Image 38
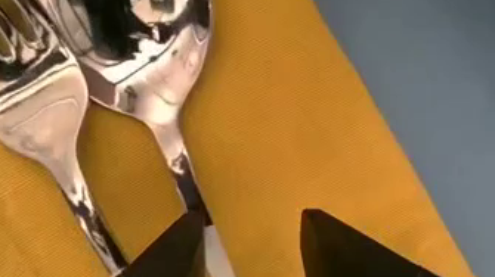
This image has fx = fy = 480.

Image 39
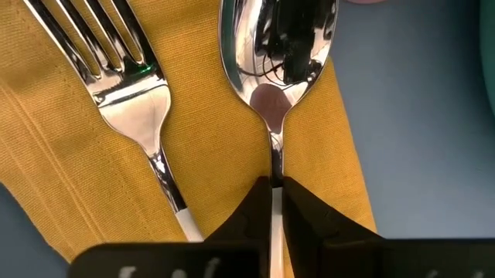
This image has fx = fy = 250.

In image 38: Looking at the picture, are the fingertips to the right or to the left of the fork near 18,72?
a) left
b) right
b

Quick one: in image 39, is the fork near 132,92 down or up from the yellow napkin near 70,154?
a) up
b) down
a

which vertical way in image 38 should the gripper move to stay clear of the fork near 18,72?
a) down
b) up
a

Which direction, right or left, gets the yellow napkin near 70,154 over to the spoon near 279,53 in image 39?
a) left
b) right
b

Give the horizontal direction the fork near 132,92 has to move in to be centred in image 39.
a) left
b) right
b

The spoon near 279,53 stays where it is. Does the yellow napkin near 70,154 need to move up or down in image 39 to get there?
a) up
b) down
a

